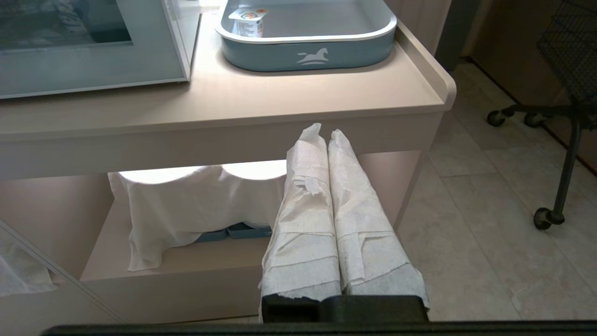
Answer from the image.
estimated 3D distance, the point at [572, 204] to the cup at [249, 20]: 1.72 m
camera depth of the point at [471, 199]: 1.46 m
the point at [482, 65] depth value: 2.24 m
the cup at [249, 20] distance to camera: 0.56 m
